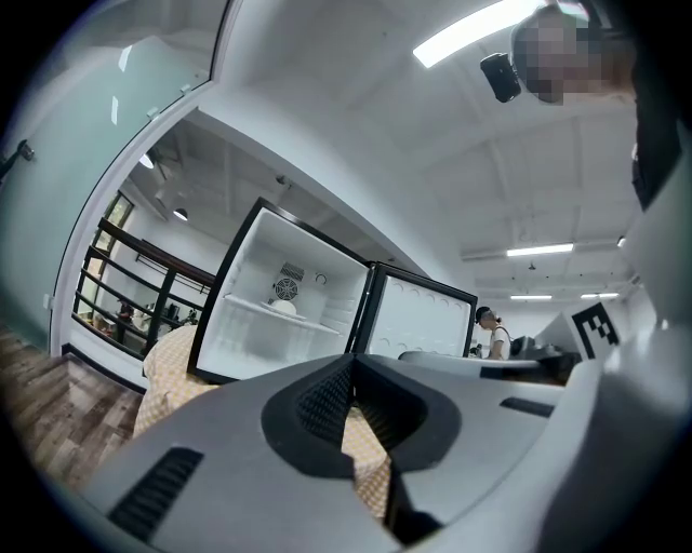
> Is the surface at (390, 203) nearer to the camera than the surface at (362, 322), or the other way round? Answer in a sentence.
Between the surface at (362, 322) and the surface at (390, 203), the lens is nearest to the surface at (362, 322).
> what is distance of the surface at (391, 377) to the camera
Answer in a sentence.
From where the picture was taken, the surface at (391, 377) is about 75mm away.
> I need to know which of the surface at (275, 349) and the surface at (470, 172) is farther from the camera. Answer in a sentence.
Between the surface at (470, 172) and the surface at (275, 349), the one that lies farther from the camera is the surface at (470, 172).
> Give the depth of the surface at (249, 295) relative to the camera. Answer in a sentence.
The photo places the surface at (249, 295) at a depth of 517mm.
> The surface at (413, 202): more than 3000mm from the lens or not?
no
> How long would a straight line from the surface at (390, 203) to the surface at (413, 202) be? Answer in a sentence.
The real-world distance between the surface at (390, 203) and the surface at (413, 202) is approximately 594mm.
